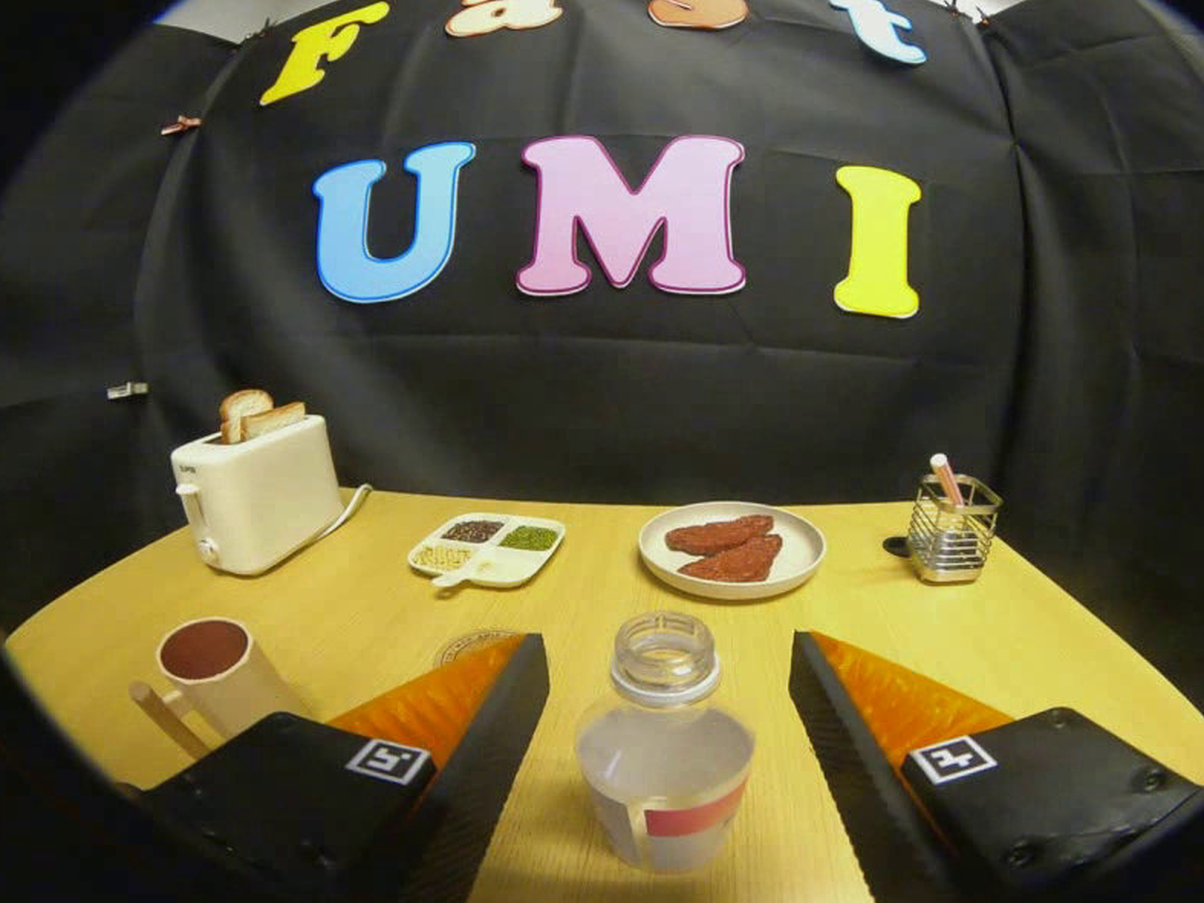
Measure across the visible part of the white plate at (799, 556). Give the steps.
Real span ≈ 19.0 cm
Edges: (640, 550), (825, 550)
Span in pixels = 825 - 640 = 185 px
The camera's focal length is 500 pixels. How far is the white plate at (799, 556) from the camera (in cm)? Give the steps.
Depth = focal length × real span / span in pixels = 500 × 19.0 / 185 = 51.4 cm
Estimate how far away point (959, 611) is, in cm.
36.4
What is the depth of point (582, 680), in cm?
30.9
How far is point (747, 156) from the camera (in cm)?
67.1
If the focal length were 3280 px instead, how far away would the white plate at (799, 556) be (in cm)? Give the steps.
Depth = focal length × real span / span in pixels = 3280 × 19.0 / 185 = 336.9 cm
